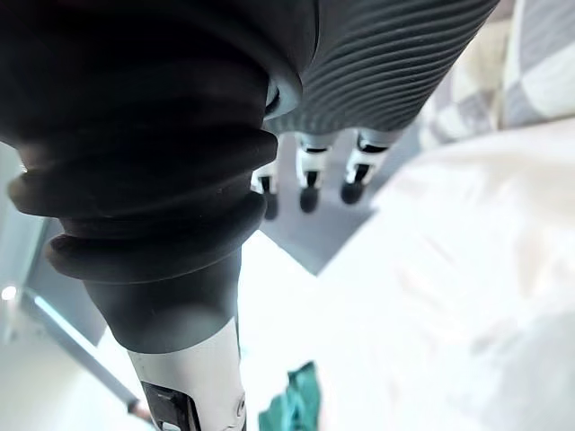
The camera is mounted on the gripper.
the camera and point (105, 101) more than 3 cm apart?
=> yes
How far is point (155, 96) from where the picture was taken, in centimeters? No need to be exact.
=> 5 cm
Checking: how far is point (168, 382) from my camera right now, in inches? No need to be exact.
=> 3 in
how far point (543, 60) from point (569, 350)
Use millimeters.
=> 286 mm
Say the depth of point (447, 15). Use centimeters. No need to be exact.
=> 7 cm
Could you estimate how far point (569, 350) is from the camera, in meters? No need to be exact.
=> 0.15 m
